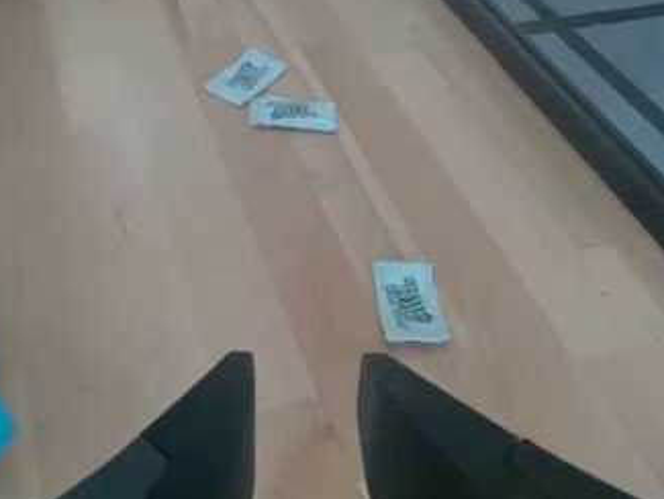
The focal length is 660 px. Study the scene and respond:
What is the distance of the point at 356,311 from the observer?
1.203 feet

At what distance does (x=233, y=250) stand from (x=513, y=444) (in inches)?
12.49

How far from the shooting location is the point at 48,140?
0.423 meters

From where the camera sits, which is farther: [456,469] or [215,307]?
[215,307]

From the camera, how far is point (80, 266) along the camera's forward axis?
1.175ft

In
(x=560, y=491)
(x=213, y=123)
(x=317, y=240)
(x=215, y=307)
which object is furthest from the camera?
(x=213, y=123)

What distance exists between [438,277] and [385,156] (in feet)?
0.343

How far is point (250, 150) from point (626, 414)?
26.7 cm

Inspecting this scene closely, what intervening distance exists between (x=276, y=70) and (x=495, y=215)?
0.196 m

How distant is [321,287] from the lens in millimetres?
374

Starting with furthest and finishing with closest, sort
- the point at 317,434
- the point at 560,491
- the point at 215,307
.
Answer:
the point at 215,307 → the point at 317,434 → the point at 560,491

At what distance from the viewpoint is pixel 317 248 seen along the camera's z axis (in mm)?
394

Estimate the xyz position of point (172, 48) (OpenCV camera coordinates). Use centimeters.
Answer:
(-12.4, -15.5, 50.8)

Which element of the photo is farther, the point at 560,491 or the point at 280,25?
the point at 280,25

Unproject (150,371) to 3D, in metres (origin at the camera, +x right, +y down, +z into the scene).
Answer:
(-0.092, 0.061, 0.322)

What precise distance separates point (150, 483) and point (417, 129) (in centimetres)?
43.8

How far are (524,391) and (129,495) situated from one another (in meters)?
0.316

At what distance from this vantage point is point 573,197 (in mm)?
455

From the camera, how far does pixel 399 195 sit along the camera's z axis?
1.420ft

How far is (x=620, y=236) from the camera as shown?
436 millimetres

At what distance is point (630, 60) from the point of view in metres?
2.428

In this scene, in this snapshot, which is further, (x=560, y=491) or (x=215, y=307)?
(x=215, y=307)

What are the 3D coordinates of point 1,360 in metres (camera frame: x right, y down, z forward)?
(-0.167, 0.056, 0.311)
